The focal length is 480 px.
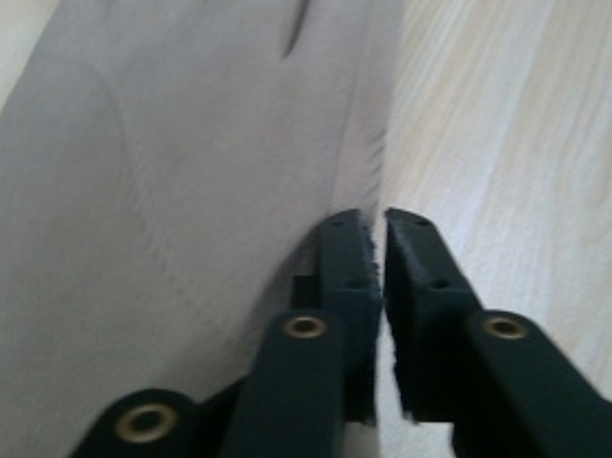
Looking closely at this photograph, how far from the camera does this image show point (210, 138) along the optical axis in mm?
121

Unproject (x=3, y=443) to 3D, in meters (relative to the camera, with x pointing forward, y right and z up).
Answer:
(0.085, -0.052, -0.037)

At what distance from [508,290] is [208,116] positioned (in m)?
0.10

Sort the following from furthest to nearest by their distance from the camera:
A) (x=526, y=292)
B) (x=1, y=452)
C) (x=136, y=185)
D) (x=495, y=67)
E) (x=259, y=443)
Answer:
(x=495, y=67)
(x=526, y=292)
(x=136, y=185)
(x=1, y=452)
(x=259, y=443)

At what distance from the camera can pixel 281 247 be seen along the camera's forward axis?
11.2 cm

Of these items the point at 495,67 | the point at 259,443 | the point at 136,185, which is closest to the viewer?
the point at 259,443

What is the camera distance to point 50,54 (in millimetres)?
124

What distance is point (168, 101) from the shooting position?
12.1 cm

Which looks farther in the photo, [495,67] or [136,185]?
[495,67]

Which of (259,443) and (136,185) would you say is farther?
(136,185)

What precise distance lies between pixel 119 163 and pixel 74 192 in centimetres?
1.2

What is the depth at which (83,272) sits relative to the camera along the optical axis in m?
0.10

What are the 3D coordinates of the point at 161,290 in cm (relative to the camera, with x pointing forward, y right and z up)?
(10.1, -3.0, -1.3)

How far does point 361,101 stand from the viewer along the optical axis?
143 mm

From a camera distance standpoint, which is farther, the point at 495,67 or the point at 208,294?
the point at 495,67

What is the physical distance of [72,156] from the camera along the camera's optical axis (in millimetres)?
105

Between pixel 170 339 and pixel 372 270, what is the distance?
0.142 ft

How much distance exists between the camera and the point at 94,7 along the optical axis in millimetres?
128

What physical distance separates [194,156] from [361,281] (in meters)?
0.06

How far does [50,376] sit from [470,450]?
7.4 centimetres

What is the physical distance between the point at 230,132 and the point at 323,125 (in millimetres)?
27

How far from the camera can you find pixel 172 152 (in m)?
0.12

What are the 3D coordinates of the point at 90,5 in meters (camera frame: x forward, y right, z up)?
(0.128, -0.057, 0.059)
